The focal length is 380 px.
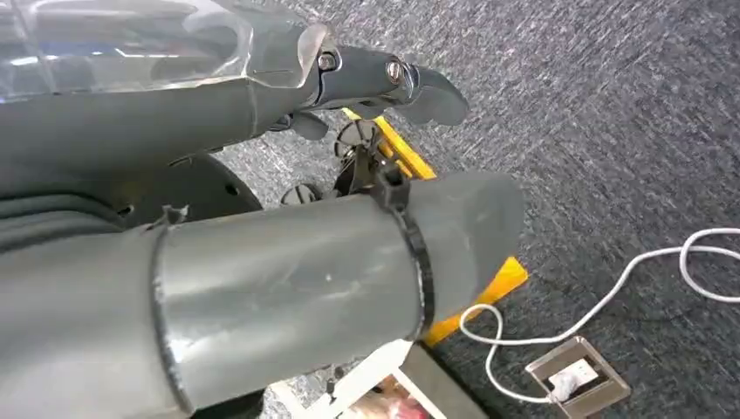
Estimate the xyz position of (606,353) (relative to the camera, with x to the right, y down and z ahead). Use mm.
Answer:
(357, 221, 575)

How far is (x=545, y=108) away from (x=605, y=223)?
0.19 metres

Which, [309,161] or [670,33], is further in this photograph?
[309,161]

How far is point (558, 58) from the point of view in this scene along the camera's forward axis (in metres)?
0.53

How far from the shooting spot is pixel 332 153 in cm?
70.3

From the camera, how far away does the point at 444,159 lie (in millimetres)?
623

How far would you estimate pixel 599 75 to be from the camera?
519mm

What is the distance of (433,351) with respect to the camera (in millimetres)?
679

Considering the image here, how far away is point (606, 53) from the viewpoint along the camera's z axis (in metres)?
0.51

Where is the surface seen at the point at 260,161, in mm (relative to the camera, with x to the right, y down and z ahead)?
(-238, -102, 769)

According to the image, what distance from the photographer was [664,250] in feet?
1.71

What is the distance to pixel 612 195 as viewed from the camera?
1.766ft

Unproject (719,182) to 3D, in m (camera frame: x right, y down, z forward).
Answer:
(0.456, -0.038, 0.490)

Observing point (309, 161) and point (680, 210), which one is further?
point (309, 161)

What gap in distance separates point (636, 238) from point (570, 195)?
0.11 metres

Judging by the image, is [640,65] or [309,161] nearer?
[640,65]

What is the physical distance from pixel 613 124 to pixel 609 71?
0.241 ft

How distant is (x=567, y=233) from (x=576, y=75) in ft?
0.76

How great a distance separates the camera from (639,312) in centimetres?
54.9

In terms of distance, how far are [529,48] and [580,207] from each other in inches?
9.74

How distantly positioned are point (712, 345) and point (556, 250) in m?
0.24
